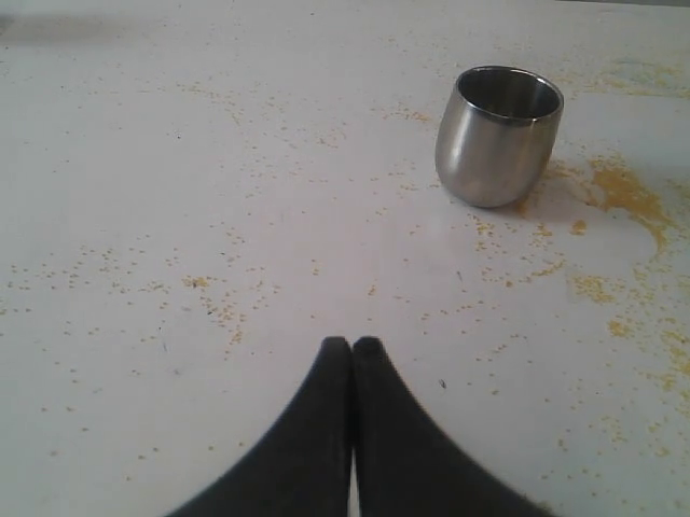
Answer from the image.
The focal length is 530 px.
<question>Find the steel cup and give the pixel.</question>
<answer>(497,134)</answer>
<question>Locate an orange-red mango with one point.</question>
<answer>Not in frame</answer>
